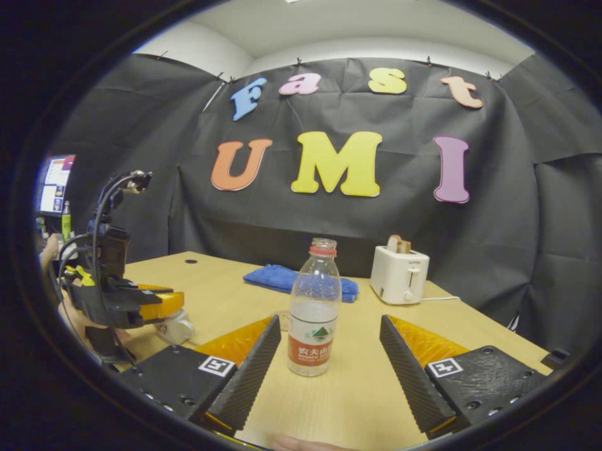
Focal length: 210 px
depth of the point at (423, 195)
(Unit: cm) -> 62.9 centimetres.
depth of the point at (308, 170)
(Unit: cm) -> 81.9 centimetres.
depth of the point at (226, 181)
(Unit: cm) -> 98.3 centimetres.
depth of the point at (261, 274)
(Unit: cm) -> 64.4 centimetres.
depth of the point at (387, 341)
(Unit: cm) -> 11.1 centimetres.
